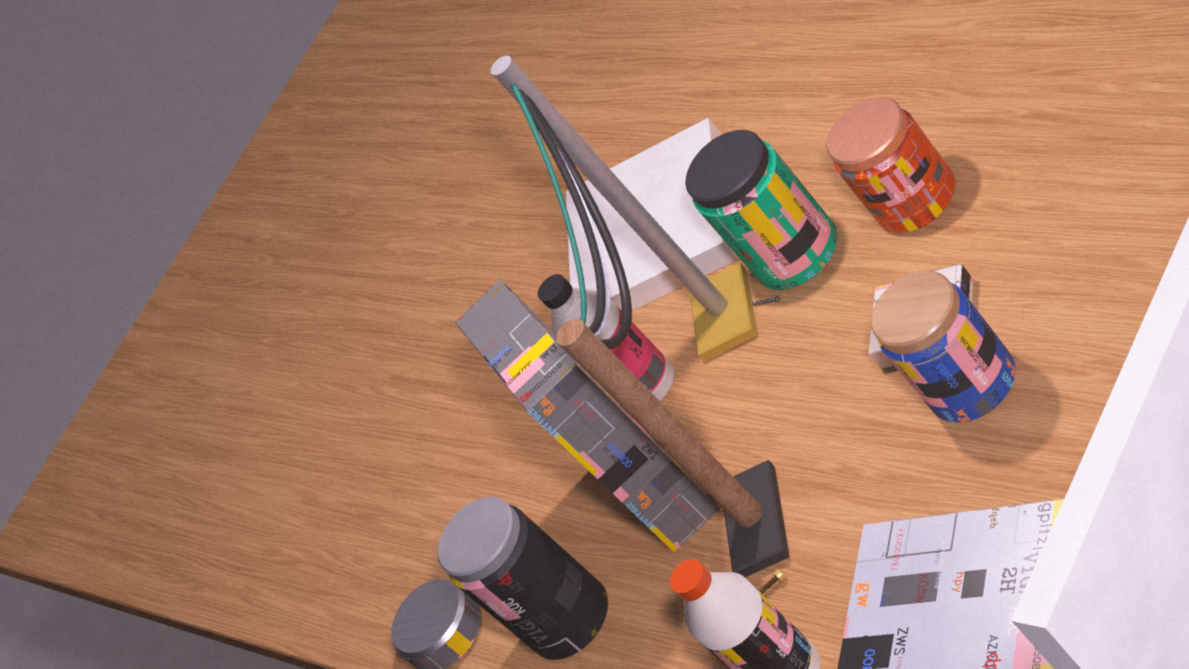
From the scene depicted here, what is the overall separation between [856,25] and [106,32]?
3107mm

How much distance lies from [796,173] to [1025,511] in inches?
20.96

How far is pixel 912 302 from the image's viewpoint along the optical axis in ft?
5.88

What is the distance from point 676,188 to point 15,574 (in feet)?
3.08

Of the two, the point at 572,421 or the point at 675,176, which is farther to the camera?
the point at 675,176

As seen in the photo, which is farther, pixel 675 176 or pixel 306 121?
pixel 306 121

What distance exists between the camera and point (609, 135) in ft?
7.78

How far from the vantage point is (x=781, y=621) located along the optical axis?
1747mm

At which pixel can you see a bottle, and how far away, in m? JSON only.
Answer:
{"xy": [739, 622], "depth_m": 1.706}

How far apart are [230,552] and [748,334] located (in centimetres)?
63.7

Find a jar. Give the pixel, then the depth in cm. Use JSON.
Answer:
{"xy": [890, 164], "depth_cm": 195.2}

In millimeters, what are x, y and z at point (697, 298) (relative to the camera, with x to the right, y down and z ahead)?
(96, -34, 2064)

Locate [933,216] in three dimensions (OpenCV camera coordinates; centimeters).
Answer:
(30.8, -10.7, 199.9)

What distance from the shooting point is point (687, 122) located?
2.31 metres

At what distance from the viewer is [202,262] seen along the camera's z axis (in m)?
2.70

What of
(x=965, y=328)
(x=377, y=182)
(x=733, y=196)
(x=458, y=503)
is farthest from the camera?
(x=377, y=182)

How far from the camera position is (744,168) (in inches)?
77.84

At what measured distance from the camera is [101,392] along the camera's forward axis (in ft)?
8.72

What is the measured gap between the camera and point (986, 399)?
5.969 ft
